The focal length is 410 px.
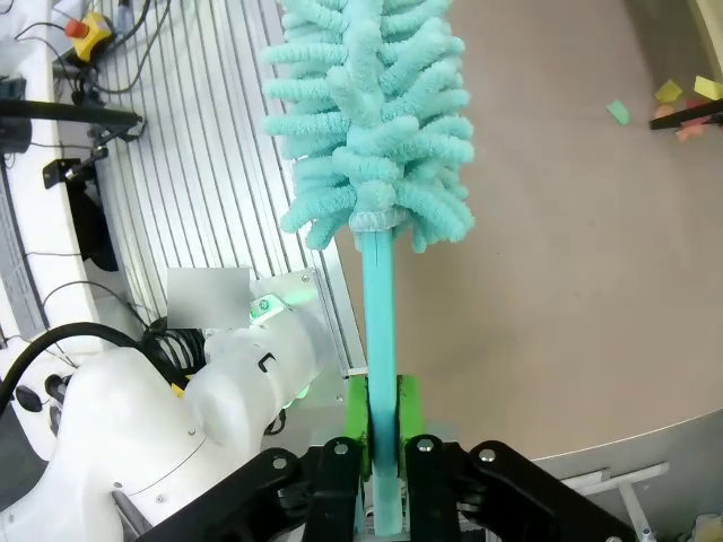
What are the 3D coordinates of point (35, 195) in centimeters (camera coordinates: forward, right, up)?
(61.7, -65.0, 17.0)

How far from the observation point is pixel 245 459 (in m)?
0.40

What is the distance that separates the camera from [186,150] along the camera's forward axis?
0.64 m

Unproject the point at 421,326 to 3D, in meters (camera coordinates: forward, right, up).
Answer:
(0.475, 0.073, -0.054)

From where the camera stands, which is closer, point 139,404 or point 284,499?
point 284,499

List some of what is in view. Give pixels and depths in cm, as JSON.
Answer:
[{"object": "emergency-stop button", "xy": [88, 34], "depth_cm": 56.9}]

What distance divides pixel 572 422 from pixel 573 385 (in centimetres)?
5.7

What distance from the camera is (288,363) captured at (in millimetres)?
539

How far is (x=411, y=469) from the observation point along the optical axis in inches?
3.74

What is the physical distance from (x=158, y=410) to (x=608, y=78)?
22.81 inches

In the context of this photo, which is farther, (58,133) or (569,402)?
(58,133)

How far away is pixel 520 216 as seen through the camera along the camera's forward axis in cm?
42.0

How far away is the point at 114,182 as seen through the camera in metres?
0.69

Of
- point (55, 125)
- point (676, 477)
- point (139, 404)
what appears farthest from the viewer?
point (676, 477)

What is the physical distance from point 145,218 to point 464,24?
62.6cm

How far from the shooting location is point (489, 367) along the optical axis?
46.8cm

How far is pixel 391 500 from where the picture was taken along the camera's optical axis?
127 mm

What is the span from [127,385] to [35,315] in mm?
609
